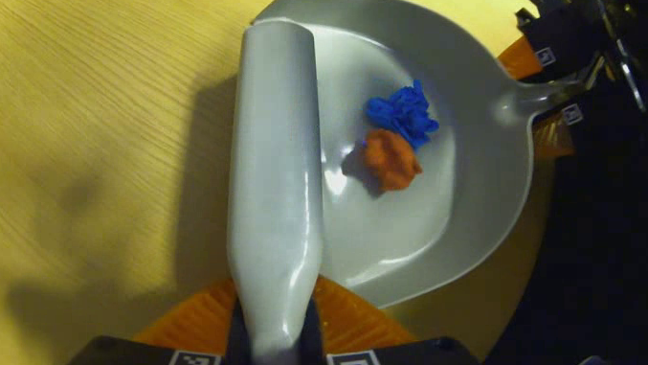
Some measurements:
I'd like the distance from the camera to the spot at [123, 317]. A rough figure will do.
Somewhere near 13 cm.
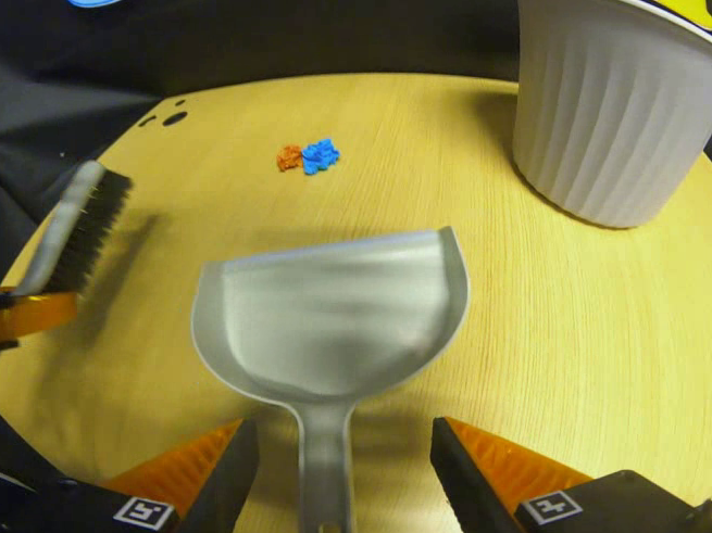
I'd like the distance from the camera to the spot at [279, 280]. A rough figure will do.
Somewhere near 28 cm.
